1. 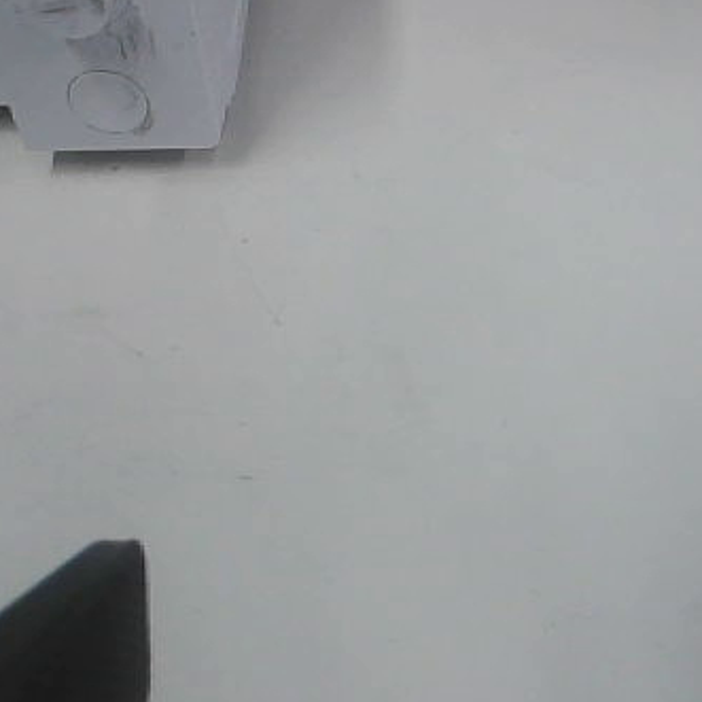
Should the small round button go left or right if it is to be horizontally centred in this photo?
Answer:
Right.
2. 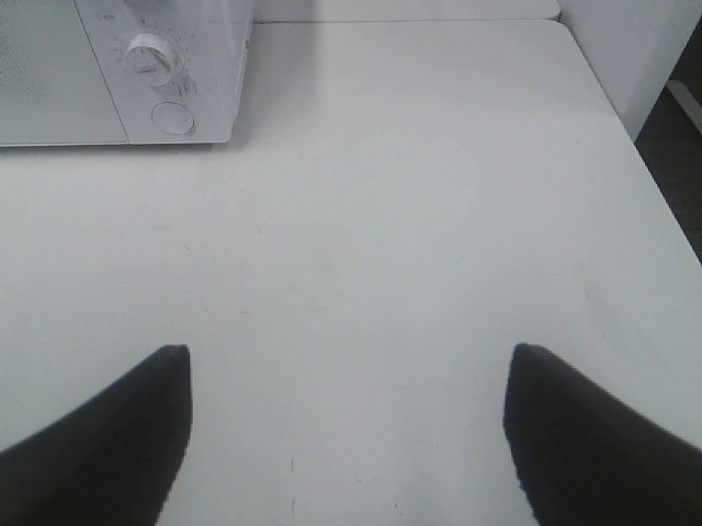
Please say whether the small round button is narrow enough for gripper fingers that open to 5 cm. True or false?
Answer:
True.
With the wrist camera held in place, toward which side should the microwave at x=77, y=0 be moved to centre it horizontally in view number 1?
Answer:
Right.
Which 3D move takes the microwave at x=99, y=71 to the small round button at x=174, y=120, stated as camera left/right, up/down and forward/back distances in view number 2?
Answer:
Right: 4.8 cm, down: 3.0 cm, forward: 3.9 cm.
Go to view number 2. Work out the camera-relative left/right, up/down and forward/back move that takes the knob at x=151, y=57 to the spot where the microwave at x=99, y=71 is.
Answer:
Left: 5.3 cm, down: 0.2 cm, forward: 2.8 cm.
